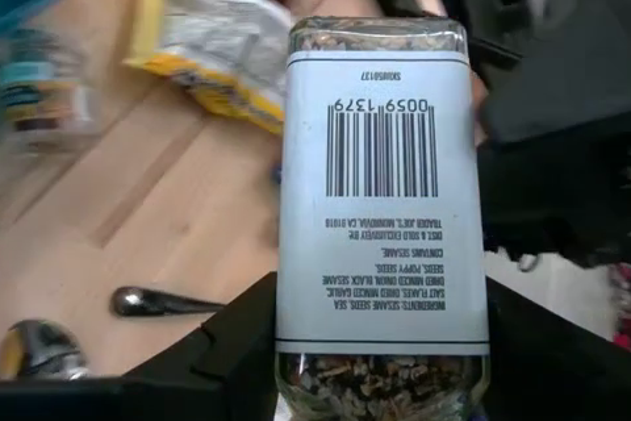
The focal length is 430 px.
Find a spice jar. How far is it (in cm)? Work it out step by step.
Position in the image: (383, 347)
Edges: (280, 232), (480, 232)
Apparent size = 480 - 280 = 200 px
Physical size ~ 3.9 cm
Distance from the camera = focal length * physical size / apparent size = 430 * 3.9 / 200 = 8.4 cm
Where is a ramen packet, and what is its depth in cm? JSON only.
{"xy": [210, 28], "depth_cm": 27.7}
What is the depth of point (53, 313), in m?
0.231
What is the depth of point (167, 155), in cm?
29.3
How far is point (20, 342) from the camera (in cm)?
20.0
